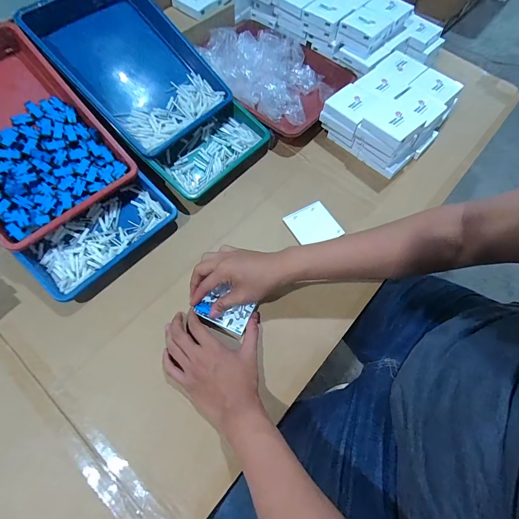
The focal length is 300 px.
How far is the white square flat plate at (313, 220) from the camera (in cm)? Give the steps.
Endpoints: (294, 237), (333, 218)
Physical span: about 8.4 cm
Apparent span = sqrt((333 - 294)^2 + (237 - 218)^2) = 43 px
Distance from the camera = focal length * physical span / apparent span = 300 * 8.4 / 43 = 58.6 cm
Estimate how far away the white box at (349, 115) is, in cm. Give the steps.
Endpoints: (361, 88), (332, 129)
Physical span: about 10.5 cm
Apparent span = sqrt((361 - 332)^2 + (129 - 88)^2) = 50 px
Distance from the camera = focal length * physical span / apparent span = 300 * 10.5 / 50 = 63.0 cm
